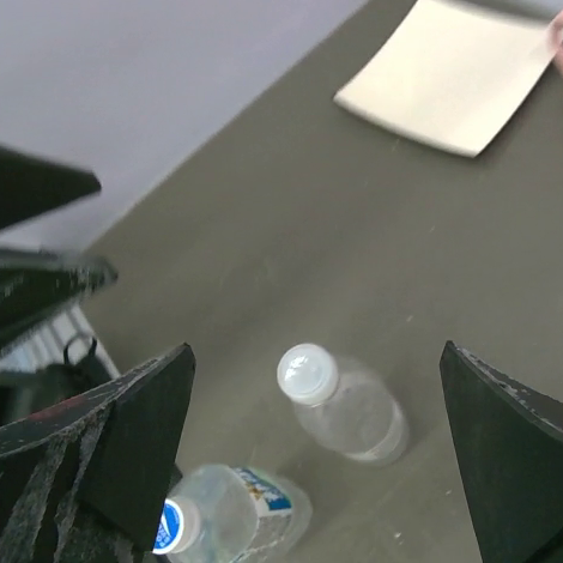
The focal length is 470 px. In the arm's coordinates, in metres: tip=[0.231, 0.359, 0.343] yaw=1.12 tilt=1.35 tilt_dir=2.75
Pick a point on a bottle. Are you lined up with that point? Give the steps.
Bottle: at (346, 407)
Spot straight below the gripper: (413, 468)
Error right in the image: about -0.023 m
Error up in the image: about 0.017 m
Image right, in the arm's axes = (cos(yaw), sin(yaw)) = (cos(1.12), sin(1.12)) = (0.436, 0.900)
Image up, in the arm's axes = (-sin(yaw), cos(yaw)) = (-0.900, 0.436)
Move = error right * image right + error up * image up = -0.023 * (0.436, 0.900) + 0.017 * (-0.900, 0.436) = (-0.025, -0.013) m
Target = tip + move = (0.231, 0.359) + (-0.025, -0.013) = (0.206, 0.346) m
Length of the move = sqrt((-0.025)^2 + (-0.013)^2) = 0.028 m
Lined up (within 0.02 m)? 0.028 >= 0.02, so no
